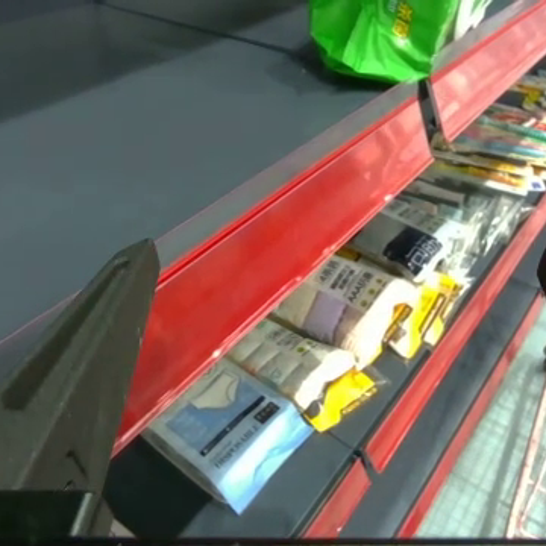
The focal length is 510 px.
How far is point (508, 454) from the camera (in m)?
1.124
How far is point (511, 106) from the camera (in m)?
1.214
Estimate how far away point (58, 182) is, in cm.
21.7
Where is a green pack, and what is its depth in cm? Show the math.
Location: (381, 37)
Edge pixels: (314, 40), (445, 40)
Apparent span = 445 - 314 = 131 px
True span: about 7.1 cm
Depth = focal length * true span / apparent span = 510 * 7.1 / 131 = 27.6 cm
